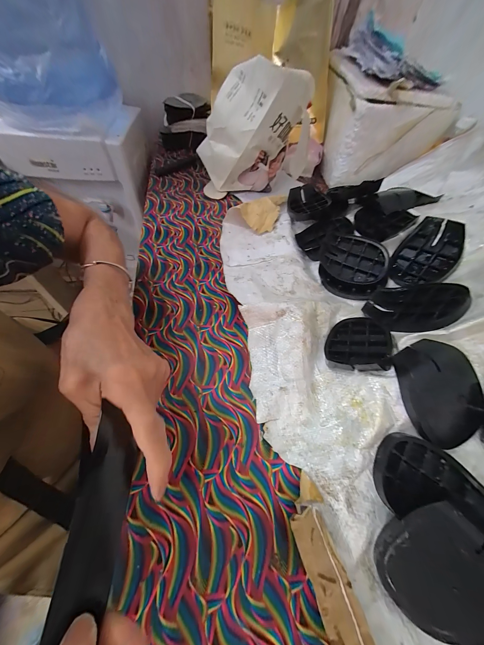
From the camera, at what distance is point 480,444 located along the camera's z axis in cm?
27.4

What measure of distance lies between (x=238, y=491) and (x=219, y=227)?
18.87 inches

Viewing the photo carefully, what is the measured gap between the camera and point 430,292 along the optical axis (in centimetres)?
33.7

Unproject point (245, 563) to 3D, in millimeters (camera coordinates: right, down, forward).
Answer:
(3, 246, 227)

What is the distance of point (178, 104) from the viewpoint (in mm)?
666

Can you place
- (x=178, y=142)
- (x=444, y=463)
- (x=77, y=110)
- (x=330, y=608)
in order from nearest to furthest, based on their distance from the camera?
(x=330, y=608), (x=444, y=463), (x=77, y=110), (x=178, y=142)

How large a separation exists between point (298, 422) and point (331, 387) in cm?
6.9

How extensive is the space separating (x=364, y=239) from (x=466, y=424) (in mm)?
314

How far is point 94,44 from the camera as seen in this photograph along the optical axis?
0.45m

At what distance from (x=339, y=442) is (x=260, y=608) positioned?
0.569 feet

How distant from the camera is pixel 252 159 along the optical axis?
517 millimetres

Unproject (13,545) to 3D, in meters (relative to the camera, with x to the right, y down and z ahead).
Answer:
(-0.272, 0.265, 0.265)

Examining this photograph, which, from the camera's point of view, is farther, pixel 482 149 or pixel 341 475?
pixel 482 149

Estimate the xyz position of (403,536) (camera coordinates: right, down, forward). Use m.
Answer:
(0.161, 0.213, 0.222)

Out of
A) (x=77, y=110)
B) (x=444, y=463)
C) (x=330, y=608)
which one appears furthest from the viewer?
(x=77, y=110)

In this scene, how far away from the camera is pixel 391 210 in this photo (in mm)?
454

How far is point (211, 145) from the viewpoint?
521 millimetres

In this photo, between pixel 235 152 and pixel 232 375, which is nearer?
pixel 232 375

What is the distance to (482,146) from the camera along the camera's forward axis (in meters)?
0.49

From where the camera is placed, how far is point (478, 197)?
0.49 meters

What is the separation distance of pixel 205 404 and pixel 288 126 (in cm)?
58.9

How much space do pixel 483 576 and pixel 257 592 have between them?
8.06 inches

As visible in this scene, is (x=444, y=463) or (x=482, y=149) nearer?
(x=444, y=463)
